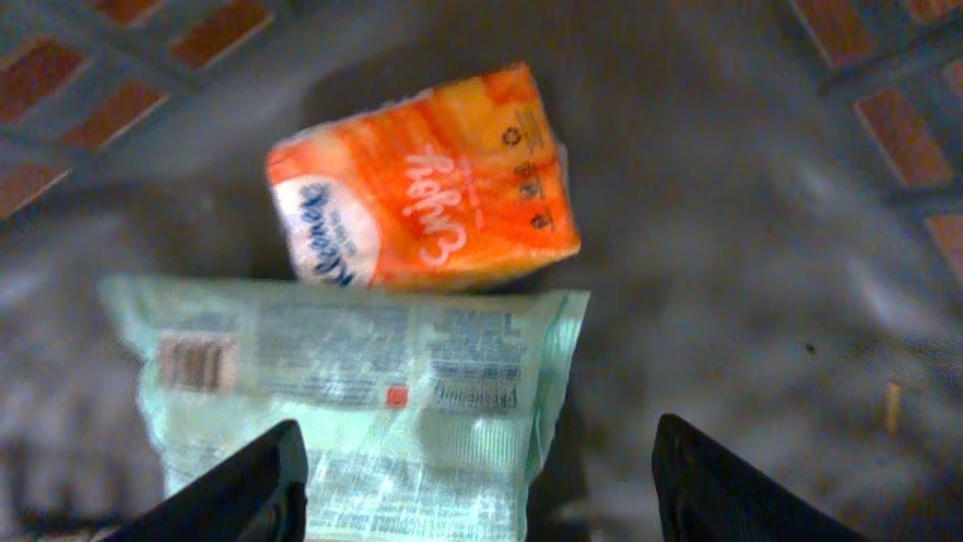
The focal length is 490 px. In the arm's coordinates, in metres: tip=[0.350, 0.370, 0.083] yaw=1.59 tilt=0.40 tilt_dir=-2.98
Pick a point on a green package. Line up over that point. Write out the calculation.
Green package: pixel (416, 378)
Where the gripper would land: (483, 409)
Gap right in the image ≈ -0.017 m
Gap up in the image ≈ 0.006 m
Image right, in the arm's axes = (cos(yaw), sin(yaw)) = (cos(1.59), sin(1.59)) = (-0.019, 1.000)
Image up, in the arm's axes = (-sin(yaw), cos(yaw)) = (-1.000, -0.019)
Move = gap right * image right + gap up * image up = -0.017 * (-0.019, 1.000) + 0.006 * (-1.000, -0.019) = (-0.006, -0.017) m
Target = tip + move = (0.350, 0.370) + (-0.006, -0.017) = (0.344, 0.353) m
Length of the move = sqrt((-0.006)^2 + (-0.017)^2) = 0.018 m
Lined up to begin with (within 0.02 m)? 0.018 < 0.02, so yes
